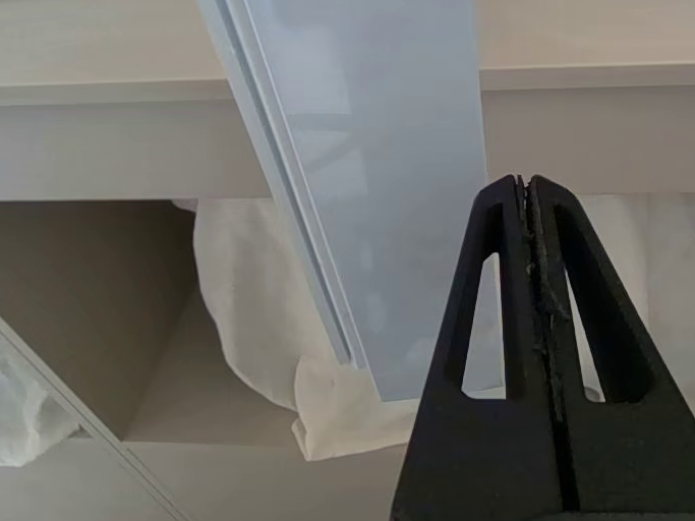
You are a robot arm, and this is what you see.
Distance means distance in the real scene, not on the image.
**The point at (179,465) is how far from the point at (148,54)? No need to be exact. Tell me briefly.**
Best guess: 59 centimetres.

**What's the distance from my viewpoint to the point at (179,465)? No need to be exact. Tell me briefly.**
Maybe 88 centimetres.

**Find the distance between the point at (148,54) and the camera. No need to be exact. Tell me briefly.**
Roughly 44 centimetres from the viewpoint.

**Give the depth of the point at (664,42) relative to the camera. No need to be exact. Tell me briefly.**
Its depth is about 34 centimetres.

